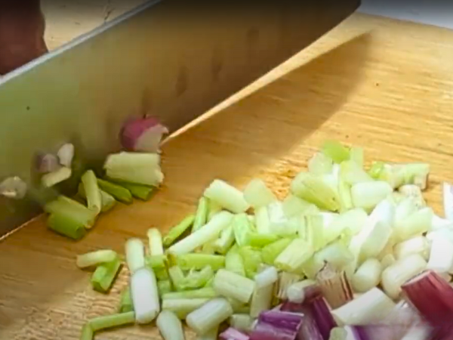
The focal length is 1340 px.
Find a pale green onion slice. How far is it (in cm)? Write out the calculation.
Position in the image: (202, 234)
Edges: (172, 253), (232, 214)
Size in the image = √((232 - 172)² + (253 - 214)²) = 72 px
Actual size ≈ 2.1 cm
Depth = focal length · actual size / size in the image = 1340 · 2.1 / 72 = 39.1 cm
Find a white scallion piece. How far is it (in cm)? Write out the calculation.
Position in the image: (365, 309)
Edges: (334, 318), (391, 300)
Size in the image = √((391 - 334)² + (318 - 300)²) = 60 px
Actual size ≈ 1.7 cm
Depth = focal length · actual size / size in the image = 1340 · 1.7 / 60 = 38.0 cm
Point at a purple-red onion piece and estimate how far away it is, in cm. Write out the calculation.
Position in the image: (143, 134)
Edges: (119, 137), (167, 132)
Size in the image = √((167 - 119)² + (137 - 132)²) = 48 px
Actual size ≈ 1.6 cm
Depth = focal length · actual size / size in the image = 1340 · 1.6 / 48 = 44.7 cm
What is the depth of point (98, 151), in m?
0.432
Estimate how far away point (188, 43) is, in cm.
44.7
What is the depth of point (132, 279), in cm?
39.1
